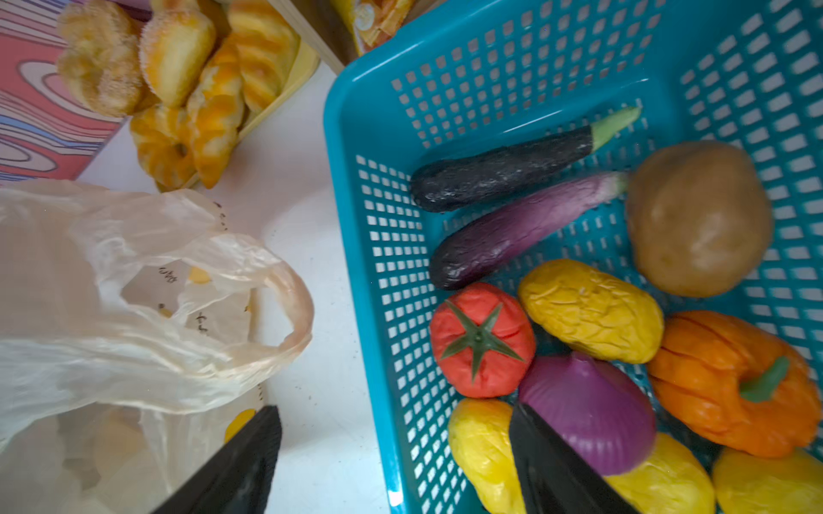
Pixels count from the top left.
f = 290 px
Is the cream plastic bag at x=90, y=347 placed to the right of the hand? Return a boolean. Answer: false
Along the horizontal axis of the image, is the cream plastic bag at x=90, y=347 left or right of the teal basket at x=493, y=73? Answer: left
Determine whether the cream plastic bag at x=90, y=347 is down or up from the teal basket at x=493, y=73 in the image. Answer: down
